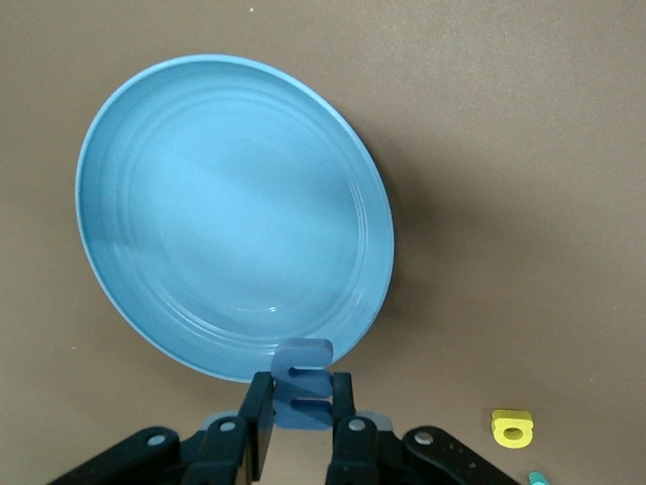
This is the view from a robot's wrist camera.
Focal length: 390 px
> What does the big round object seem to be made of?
It seems to be made of smooth, slightly shiny plastic.
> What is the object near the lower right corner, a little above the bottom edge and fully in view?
It is a small yellow piece with rounded corners and an oval hole, possibly a toy letter or number.
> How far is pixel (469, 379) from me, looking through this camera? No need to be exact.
about 25 centimetres
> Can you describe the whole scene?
A large, round blue plate lies on a plain brownish surface. Black gripper fingers reach in from the bottom edge, with a blue S-like or 5-like piece between them. A small yellow piece with a hole and part of a teal object are at the lower right.
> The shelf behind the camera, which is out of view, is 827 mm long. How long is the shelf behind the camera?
827 mm
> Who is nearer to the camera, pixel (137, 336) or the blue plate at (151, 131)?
the blue plate at (151, 131)
